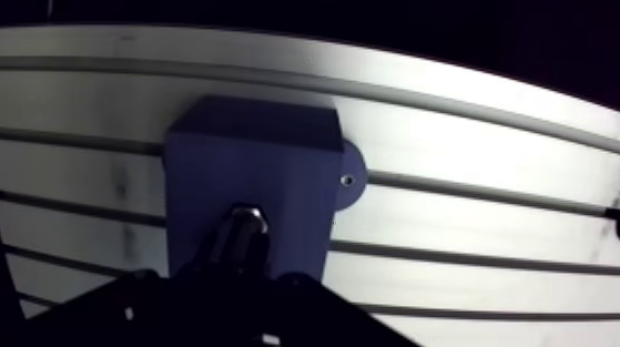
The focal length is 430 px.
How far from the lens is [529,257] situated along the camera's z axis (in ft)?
0.890

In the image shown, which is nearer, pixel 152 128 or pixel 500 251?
pixel 152 128

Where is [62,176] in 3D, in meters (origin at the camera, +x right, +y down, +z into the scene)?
(-0.167, 0.000, 0.253)

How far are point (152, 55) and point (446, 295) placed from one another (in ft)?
0.818

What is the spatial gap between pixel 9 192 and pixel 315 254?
246 millimetres

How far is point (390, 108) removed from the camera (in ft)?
0.764

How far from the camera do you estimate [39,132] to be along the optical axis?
0.247m

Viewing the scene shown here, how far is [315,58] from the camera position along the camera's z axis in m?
0.223

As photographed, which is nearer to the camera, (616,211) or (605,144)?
(605,144)

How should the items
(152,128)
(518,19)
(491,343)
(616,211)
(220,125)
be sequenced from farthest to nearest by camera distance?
(491,343)
(616,211)
(152,128)
(518,19)
(220,125)

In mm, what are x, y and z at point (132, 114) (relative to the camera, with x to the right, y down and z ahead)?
(-105, -36, 236)

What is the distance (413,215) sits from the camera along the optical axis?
25.9cm

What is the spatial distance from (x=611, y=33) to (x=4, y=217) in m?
0.448

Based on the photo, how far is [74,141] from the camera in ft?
0.818

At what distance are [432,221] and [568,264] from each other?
13.2cm

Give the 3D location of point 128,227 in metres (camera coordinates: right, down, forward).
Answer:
(-0.123, 0.036, 0.267)

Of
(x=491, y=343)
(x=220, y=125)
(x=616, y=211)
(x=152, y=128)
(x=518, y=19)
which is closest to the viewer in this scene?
(x=220, y=125)

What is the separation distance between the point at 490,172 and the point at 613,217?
0.403 ft

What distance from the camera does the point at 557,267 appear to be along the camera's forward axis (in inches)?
11.05

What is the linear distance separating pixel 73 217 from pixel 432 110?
0.247 m

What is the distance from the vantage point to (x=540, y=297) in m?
0.286

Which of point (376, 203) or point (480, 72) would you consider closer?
point (480, 72)

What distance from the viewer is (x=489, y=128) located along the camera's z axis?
9.28 inches
